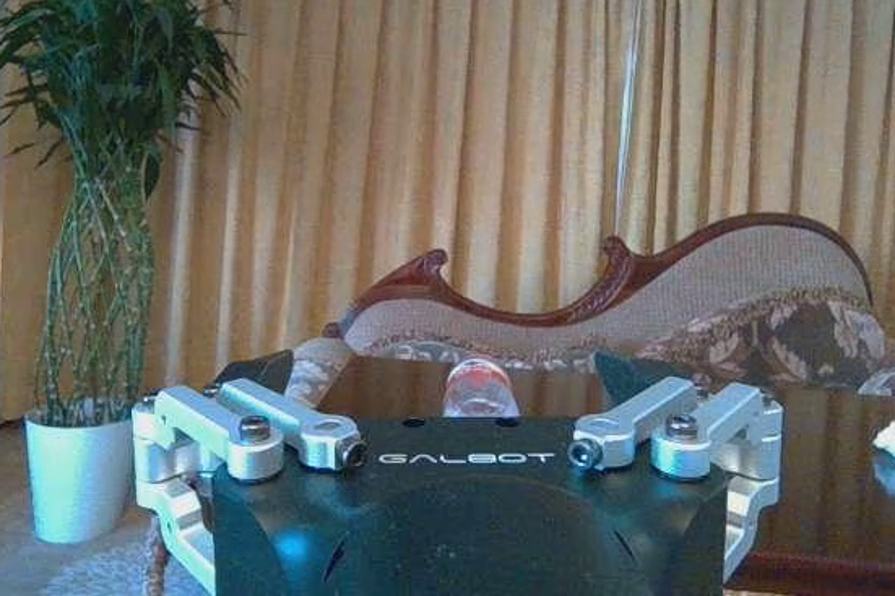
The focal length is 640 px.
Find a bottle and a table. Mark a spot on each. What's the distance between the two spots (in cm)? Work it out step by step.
Bottle: at (479, 388), depth ~ 55.9 cm
Table: at (801, 466), depth ~ 56.3 cm
Gap across the image ~ 29.5 cm
Depth gap = 56.3 - 55.9 = 0.4 cm
Distance = sqrt(gap across the image**2 + depth gap**2) = sqrt(29.5**2 + 0.4**2) = 29.5 cm
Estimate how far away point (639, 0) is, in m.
2.53
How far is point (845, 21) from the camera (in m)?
2.52
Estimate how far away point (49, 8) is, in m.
1.77
